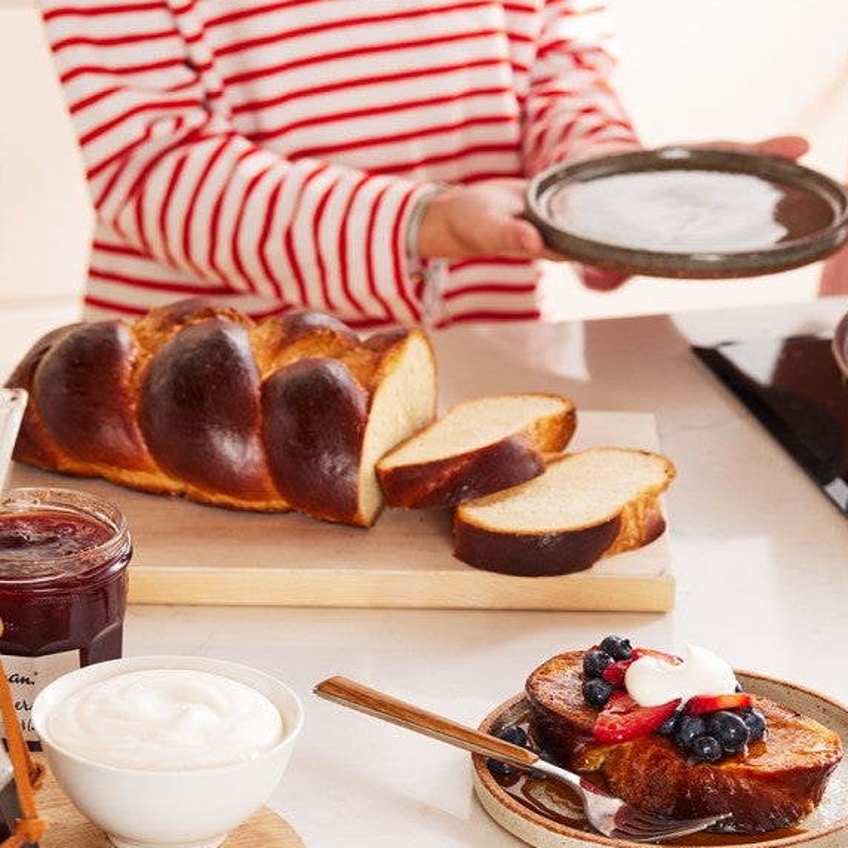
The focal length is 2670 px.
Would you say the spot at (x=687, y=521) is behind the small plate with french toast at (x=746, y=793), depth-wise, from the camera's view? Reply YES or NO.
YES.
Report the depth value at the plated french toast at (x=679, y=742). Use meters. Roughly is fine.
1.12
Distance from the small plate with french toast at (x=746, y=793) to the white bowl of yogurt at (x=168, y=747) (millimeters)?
237
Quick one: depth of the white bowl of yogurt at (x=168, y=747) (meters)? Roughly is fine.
1.05
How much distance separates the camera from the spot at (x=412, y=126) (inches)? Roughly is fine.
70
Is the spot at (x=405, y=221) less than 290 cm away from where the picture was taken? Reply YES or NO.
YES.
